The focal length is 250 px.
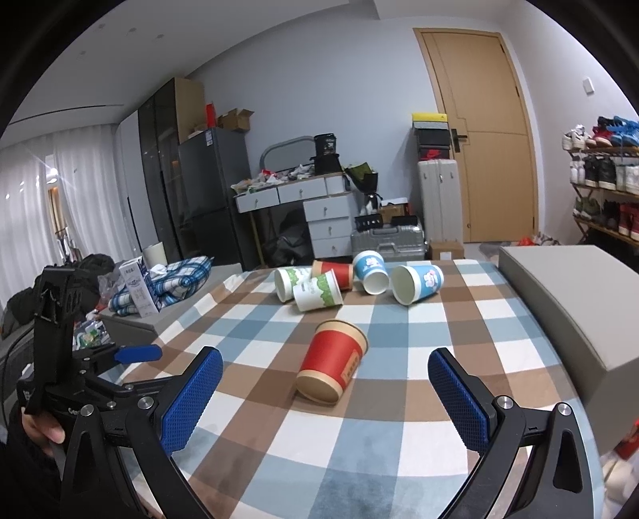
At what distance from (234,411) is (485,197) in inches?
89.32

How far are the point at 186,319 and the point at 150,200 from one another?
9.172 ft

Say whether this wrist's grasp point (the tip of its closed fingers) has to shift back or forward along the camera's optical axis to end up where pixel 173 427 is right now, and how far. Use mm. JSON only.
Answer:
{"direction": "back", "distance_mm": 70}

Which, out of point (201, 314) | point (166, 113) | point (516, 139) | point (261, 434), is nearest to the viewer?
point (261, 434)

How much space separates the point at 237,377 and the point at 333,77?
2369mm

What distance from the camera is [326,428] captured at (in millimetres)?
217

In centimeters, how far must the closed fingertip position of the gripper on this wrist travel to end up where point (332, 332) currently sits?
14.7

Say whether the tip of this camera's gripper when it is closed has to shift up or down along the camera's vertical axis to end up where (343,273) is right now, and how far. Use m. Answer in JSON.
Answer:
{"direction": "up", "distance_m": 0.045}

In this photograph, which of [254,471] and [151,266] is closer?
[254,471]

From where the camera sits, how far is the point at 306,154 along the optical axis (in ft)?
6.56

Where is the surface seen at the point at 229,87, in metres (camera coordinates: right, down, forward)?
(-1.052, -2.062, 1.921)

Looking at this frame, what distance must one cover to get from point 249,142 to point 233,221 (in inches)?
35.56

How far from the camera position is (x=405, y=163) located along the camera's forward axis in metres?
1.86

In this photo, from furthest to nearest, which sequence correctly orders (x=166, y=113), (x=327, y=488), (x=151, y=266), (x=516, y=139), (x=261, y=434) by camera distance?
(x=166, y=113) > (x=516, y=139) > (x=151, y=266) > (x=261, y=434) > (x=327, y=488)

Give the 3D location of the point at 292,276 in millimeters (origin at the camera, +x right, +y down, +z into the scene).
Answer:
(-69, -1, 498)

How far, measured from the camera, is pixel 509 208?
1.69m

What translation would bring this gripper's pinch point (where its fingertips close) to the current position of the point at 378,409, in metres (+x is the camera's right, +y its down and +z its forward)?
(0.054, 0.103, 0.101)

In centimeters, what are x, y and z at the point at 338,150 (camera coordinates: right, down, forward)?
(10.5, -111.3, 196.1)

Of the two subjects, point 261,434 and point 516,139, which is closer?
point 261,434

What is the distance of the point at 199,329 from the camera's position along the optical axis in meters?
0.45

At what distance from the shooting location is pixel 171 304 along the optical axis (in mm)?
484

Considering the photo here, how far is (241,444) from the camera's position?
0.667 feet

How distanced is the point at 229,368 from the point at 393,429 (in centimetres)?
24.6

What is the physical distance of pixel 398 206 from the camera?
1.61 meters

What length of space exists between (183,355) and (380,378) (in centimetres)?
33.4

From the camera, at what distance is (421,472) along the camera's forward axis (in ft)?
0.49

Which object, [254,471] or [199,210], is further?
[199,210]
